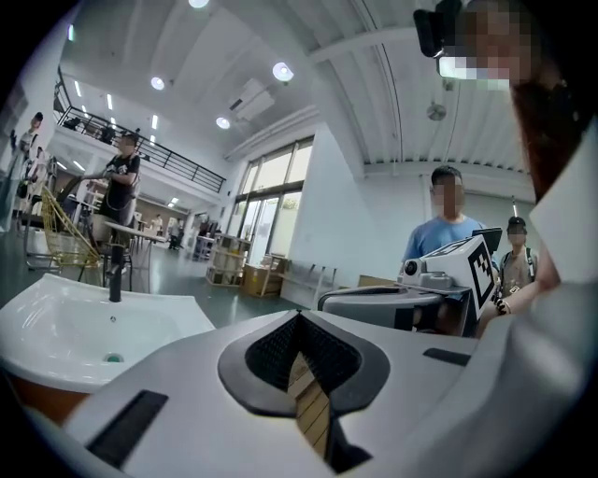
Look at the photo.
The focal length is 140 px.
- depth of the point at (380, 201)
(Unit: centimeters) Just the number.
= 212.8
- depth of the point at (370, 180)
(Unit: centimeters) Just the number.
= 228.4
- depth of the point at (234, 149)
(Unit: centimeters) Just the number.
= 509.0
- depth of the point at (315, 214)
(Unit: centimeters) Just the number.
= 279.6
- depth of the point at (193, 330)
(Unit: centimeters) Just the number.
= 30.9
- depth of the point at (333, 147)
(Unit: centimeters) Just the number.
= 292.0
